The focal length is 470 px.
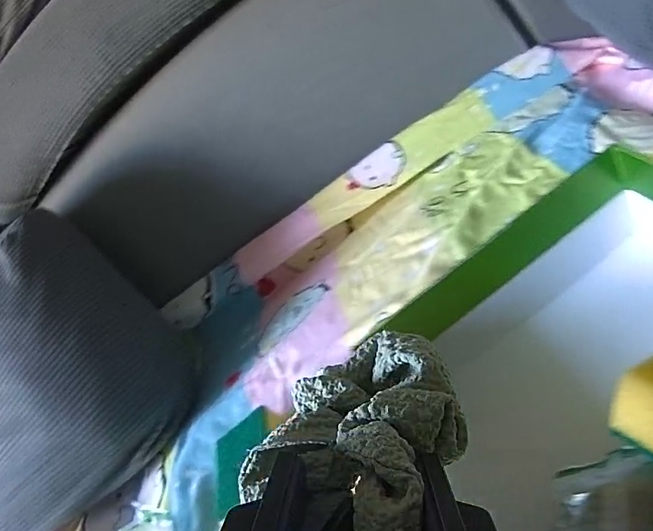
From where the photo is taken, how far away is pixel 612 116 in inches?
14.93

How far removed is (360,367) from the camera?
142 millimetres

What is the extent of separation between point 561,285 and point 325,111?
379 millimetres

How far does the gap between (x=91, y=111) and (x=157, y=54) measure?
0.11 m

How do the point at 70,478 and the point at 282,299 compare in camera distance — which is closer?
the point at 70,478

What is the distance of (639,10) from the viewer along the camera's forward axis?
32.4 centimetres

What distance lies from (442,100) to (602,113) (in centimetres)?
20.3

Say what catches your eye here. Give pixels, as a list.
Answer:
- clear plastic bottle (615, 513)

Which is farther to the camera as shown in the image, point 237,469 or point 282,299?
point 282,299

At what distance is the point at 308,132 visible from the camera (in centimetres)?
56.4

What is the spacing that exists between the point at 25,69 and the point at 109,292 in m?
0.33

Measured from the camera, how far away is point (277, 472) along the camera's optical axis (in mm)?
98

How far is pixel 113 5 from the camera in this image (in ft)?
1.54

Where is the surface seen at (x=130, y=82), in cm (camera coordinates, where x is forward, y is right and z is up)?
(53.4, -24.9, 24.1)

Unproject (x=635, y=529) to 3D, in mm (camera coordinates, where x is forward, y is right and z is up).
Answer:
(116, 106, -86)

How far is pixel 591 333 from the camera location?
0.24 m

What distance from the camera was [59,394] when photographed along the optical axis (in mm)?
437
